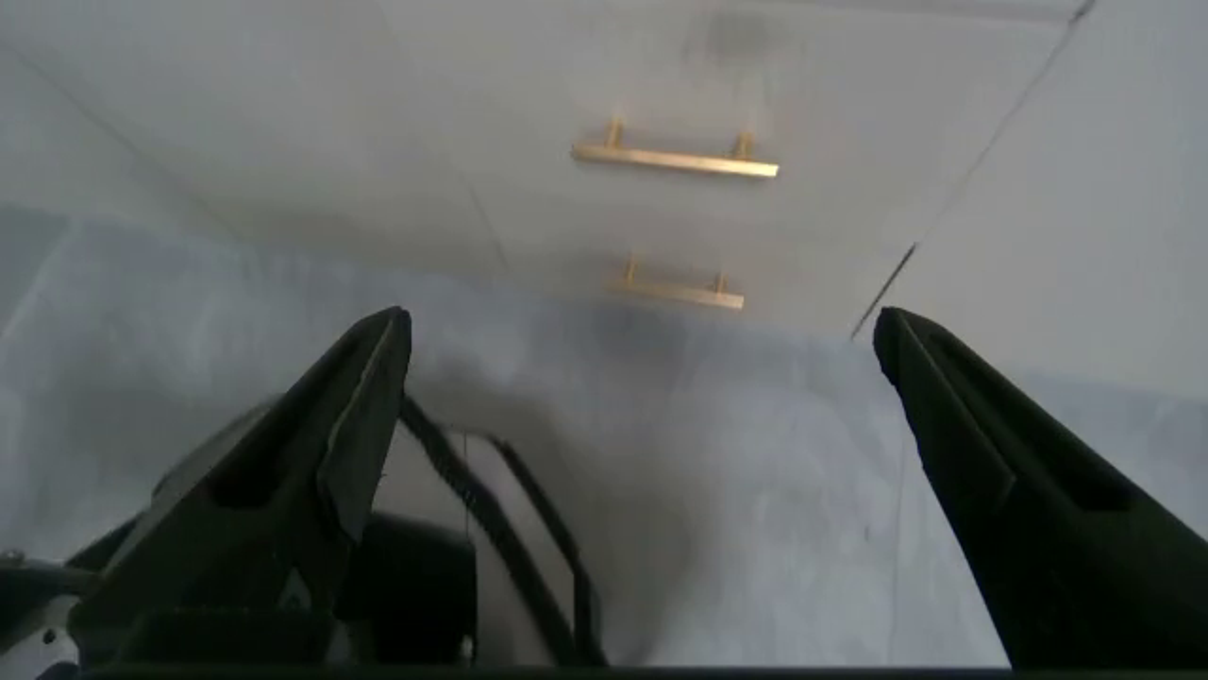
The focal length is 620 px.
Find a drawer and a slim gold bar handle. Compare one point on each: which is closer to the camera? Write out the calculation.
Drawer: at (871, 93), depth ≈ 33.2 cm
Slim gold bar handle: at (606, 152), depth ≈ 41.6 cm
Depths: 33.2 < 41.6
Answer: drawer
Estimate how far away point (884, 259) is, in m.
0.468
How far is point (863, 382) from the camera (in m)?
0.739
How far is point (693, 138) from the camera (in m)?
0.396
